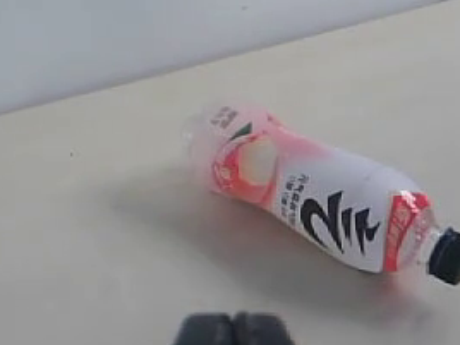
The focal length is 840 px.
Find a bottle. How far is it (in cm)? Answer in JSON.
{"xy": [351, 205], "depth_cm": 50.6}
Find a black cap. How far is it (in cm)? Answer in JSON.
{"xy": [453, 253], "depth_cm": 49.9}
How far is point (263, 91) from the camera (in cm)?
71.4
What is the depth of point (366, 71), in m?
0.747
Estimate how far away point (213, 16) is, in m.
0.734
